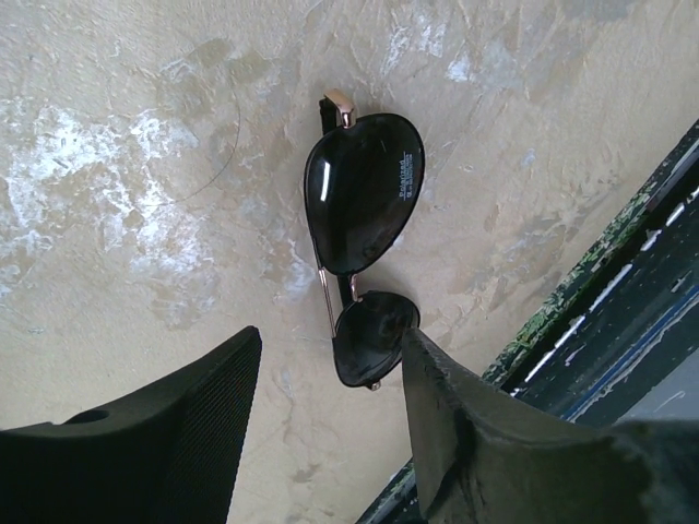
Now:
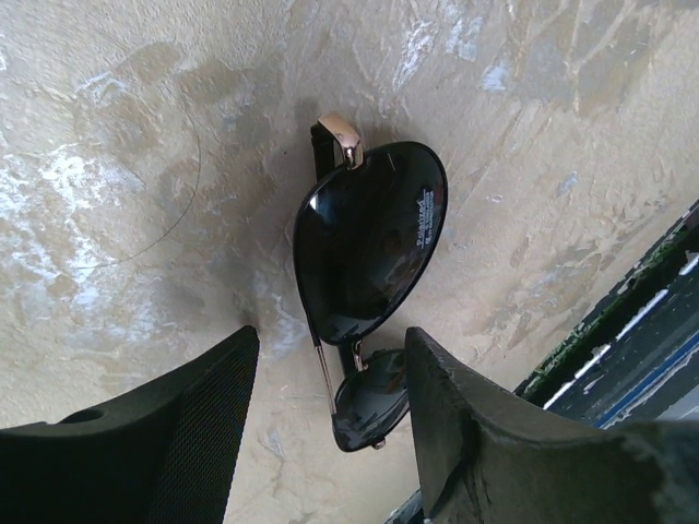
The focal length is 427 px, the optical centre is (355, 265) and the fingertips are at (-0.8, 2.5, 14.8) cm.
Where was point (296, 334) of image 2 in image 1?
[306, 277]
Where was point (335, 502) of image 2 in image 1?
[339, 456]
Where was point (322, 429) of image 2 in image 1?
[327, 374]
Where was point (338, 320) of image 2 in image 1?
[338, 255]
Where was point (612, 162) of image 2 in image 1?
[563, 142]
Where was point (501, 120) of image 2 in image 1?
[466, 103]
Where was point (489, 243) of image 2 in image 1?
[465, 208]
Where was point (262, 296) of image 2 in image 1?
[280, 240]
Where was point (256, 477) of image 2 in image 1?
[269, 418]
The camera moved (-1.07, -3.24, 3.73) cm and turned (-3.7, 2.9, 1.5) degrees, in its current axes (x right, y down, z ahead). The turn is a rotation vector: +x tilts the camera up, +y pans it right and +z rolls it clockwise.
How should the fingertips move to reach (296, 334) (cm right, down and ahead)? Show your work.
Same point in image 1: (306, 277)
Lens distortion: small
Corrected for the turn = (306, 277) rotated by (3.7, -2.9, -1.5) degrees = (284, 251)
Shift in y = 251 - 334 = -83 px
Pixels from centre = 251 - 265 = -14 px
Depth = (focal length * move down - pixels from centre * move ahead) / shift = (427 * (-3.24) - (-14) * 3.73) / (-83) = (-1383.48 - (-52.22)) / (-83) = -1331.26 / (-83) = 16.0 cm
Right of the camera = (x - centre x) * depth / focal length = (296 - 355) * 16.0 / 427 = -2.2 cm
Down from the camera = (y - centre y) * depth / focal length = (334 - 265) * 16.0 / 427 = 2.6 cm
From the fingertips = (right, down, depth) - fingertips = (-2.2, 2.6, 16.0) - (-0.8, 2.5, 14.8) = (-1.4, 0.1, 1.2) cm
If I closed now, would that point be between the fingertips? maybe
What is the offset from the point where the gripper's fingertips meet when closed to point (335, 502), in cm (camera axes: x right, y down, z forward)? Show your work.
Same point in image 1: (339, 456)
Lens distortion: small
Corrected for the turn = (339, 456) rotated by (3.7, -2.9, -1.5) degrees = (323, 425)
Shift in y = 425 - 502 = -77 px
Pixels from centre = 425 - 265 = 160 px
Depth = (focal length * move down - pixels from centre * move ahead) / shift = (427 * (-3.24) - 160 * 3.73) / (-77) = (-1383.48 - 596.8) / (-77) = -1980.28 / (-77) = 25.7 cm
Right of the camera = (x - centre x) * depth / focal length = (335 - 355) * 25.7 / 427 = -1.2 cm
Down from the camera = (y - centre y) * depth / focal length = (502 - 265) * 25.7 / 427 = 14.3 cm
From the fingertips = (right, down, depth) - fingertips = (-1.2, 14.3, 25.7) - (-0.8, 2.5, 14.8) = (-0.4, 11.8, 10.9) cm
If I closed now, would that point be between the fingertips? no
